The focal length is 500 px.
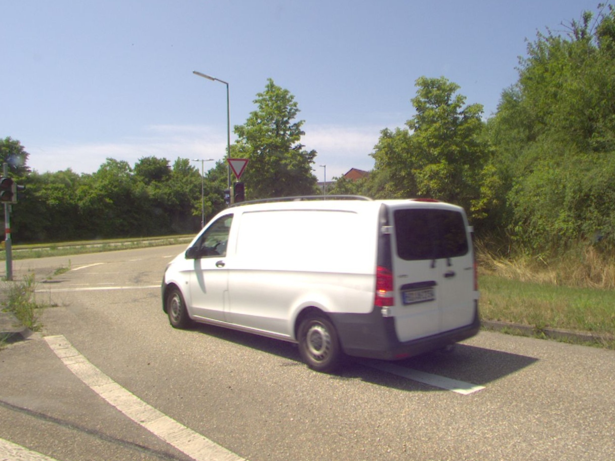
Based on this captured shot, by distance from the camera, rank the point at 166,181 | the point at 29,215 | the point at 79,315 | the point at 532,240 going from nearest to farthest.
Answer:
1. the point at 79,315
2. the point at 532,240
3. the point at 29,215
4. the point at 166,181

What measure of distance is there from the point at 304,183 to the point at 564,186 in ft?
51.2

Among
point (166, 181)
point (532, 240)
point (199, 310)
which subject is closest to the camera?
point (199, 310)

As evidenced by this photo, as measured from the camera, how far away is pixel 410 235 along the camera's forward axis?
181 inches

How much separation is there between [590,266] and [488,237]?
29.7 ft

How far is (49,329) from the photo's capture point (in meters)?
7.54

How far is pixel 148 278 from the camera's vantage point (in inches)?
654

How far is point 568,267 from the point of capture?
13302 millimetres

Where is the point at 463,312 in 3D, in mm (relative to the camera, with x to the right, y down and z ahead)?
(1636, 825, 5132)

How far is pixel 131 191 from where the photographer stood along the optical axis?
2691 inches

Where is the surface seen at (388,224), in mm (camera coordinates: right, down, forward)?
(789, -49, 4772)

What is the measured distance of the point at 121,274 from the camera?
18044 mm

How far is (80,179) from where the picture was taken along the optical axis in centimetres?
6411

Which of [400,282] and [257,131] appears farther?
[257,131]

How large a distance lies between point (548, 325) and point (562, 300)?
8.11 feet

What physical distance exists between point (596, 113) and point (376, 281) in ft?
44.6

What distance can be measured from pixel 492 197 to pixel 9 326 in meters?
13.3

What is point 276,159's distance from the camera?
26052 millimetres

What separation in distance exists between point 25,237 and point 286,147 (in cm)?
4157

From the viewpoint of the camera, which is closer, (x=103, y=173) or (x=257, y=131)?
(x=257, y=131)

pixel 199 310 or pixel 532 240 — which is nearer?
pixel 199 310

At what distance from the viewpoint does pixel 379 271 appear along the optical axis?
4.73 m

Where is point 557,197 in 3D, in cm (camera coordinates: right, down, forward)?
(769, -97, 1502)
